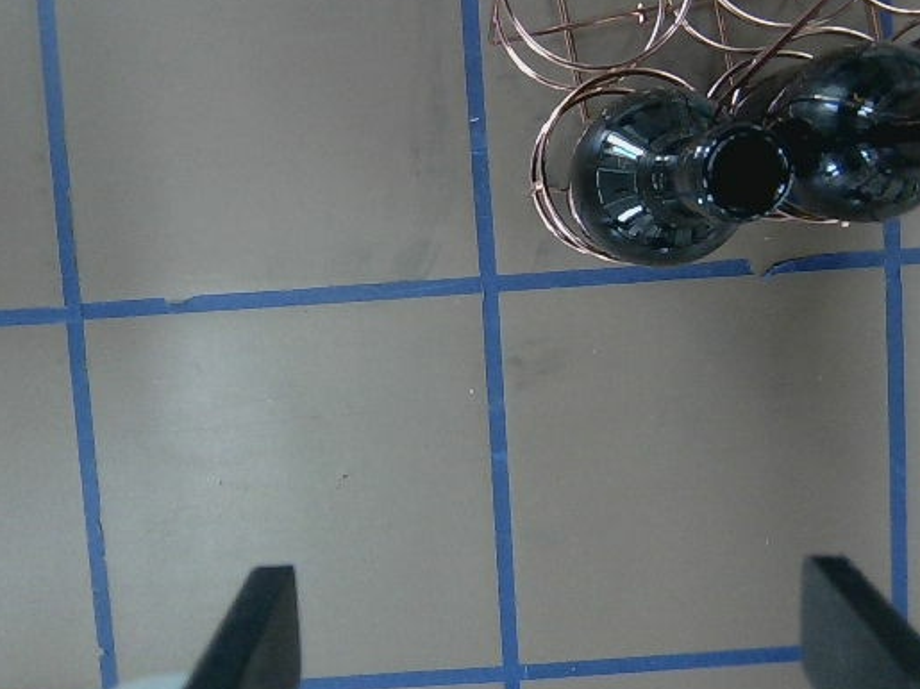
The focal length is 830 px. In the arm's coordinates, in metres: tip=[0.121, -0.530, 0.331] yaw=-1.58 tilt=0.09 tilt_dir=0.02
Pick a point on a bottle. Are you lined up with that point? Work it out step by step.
Bottle: pixel (660, 152)
Spot straight below the gripper: (507, 368)
Offset right in the image ≈ 0.052 m
Offset up in the image ≈ 0.100 m
Image right, in the arm's axes = (cos(yaw), sin(yaw)) = (cos(-1.58), sin(-1.58)) = (-0.009, -1.000)
Image up, in the arm's axes = (-sin(yaw), cos(yaw)) = (1.000, -0.009)
Move = offset right * image right + offset up * image up = 0.052 * (-0.009, -1.000) + 0.100 * (1.000, -0.009) = (0.100, -0.053) m
Target = tip + move = (0.121, -0.530) + (0.100, -0.053) = (0.221, -0.583) m
Length of the move = sqrt(0.100^2 + (-0.053)^2) = 0.113 m
Lined up (within 0.02 m)? 0.113 >= 0.02, so no
